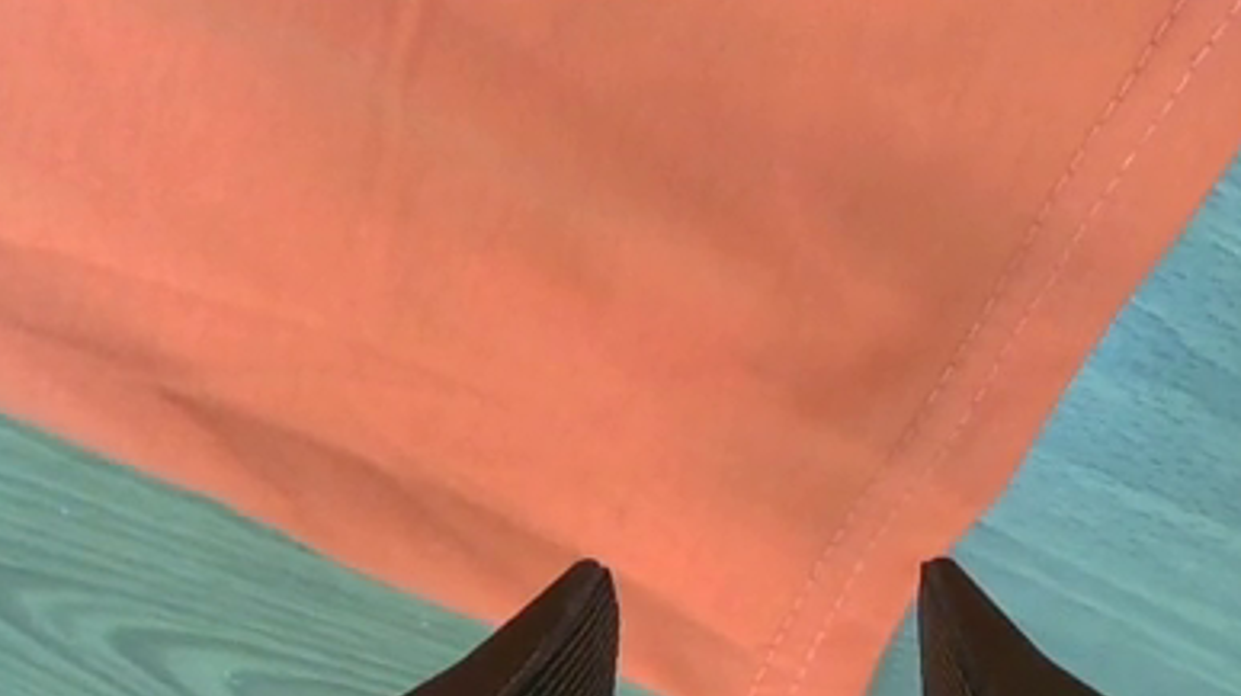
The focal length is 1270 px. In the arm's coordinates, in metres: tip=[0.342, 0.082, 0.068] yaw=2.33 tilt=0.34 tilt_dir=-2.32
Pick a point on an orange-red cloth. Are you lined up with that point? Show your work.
Orange-red cloth: at (498, 110)
Going straight down, the gripper lands at: (781, 391)
Offset right in the picture ≈ -0.036 m
Offset up in the picture ≈ 0.044 m
Picture right, in the arm's axes = (cos(yaw), sin(yaw)) = (cos(2.33), sin(2.33)) = (-0.688, 0.725)
Picture up, in the arm's axes = (-sin(yaw), cos(yaw)) = (-0.725, -0.688)
Move = offset right · picture right + offset up · picture up = -0.036 · (-0.688, 0.725) + 0.044 · (-0.725, -0.688) = (-0.007, -0.056) m
Goal = tip + move = (0.342, 0.082) + (-0.007, -0.056) = (0.335, 0.026) m
Length of the move = √((-0.007)² + (-0.056)²) = 0.056 m
Lined up (within 0.02 m)? 0.056 ≥ 0.02, so no
